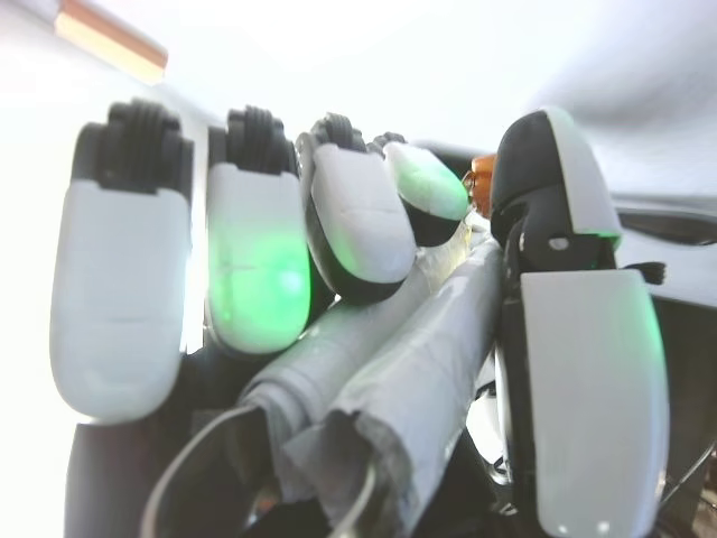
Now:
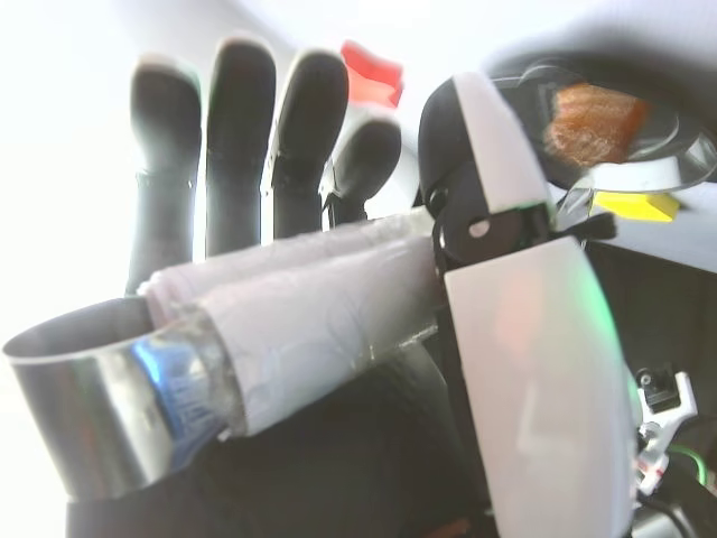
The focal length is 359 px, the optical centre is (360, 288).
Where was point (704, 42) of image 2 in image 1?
[459, 142]
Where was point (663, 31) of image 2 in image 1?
[440, 138]
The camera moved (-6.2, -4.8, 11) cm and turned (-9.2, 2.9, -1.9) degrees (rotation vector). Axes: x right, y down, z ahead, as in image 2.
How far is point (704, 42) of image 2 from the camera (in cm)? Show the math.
Match in image 1: (459, 142)
Lens distortion: too large to triangulate
Depth: about 11.5 cm
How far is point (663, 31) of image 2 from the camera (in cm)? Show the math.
Match in image 1: (440, 138)
Lens distortion: too large to triangulate
Depth: about 11.8 cm
